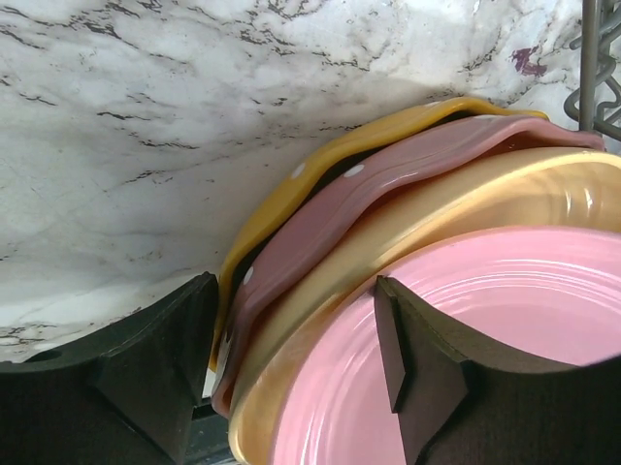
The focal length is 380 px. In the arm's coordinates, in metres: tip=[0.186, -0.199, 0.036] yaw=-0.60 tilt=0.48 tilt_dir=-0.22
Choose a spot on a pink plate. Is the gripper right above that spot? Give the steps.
Pink plate: pixel (536, 288)
Going straight down, the gripper lands at: (296, 285)
Gap right in the picture: about 0.095 m
Gap up in the picture: about -0.011 m
Picture right, in the arm's axes = (cos(yaw), sin(yaw)) = (cos(-0.60), sin(-0.60)) = (0.825, -0.565)
Picture up, in the arm's axes = (-sin(yaw), cos(yaw)) = (0.565, 0.825)
Move = gap right * picture right + gap up * picture up = 0.095 * (0.825, -0.565) + (-0.011) * (0.565, 0.825) = (0.072, -0.063) m
Target = tip + move = (0.186, -0.199) + (0.072, -0.063) = (0.258, -0.262) m
Length of the move = sqrt(0.072^2 + (-0.063)^2) = 0.096 m
Lined up (within 0.02 m)? 0.096 >= 0.02, so no
